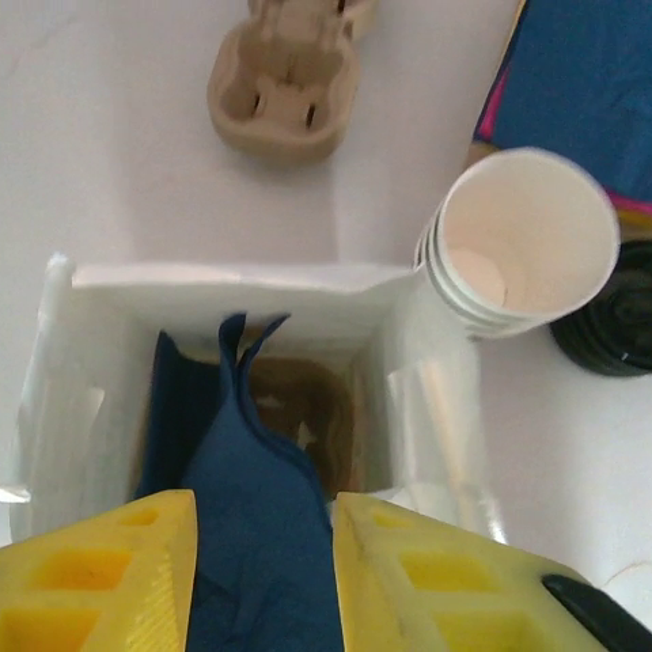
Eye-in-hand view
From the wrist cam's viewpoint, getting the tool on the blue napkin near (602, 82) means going up.
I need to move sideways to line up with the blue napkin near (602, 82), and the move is 23.9 centimeters to the right.
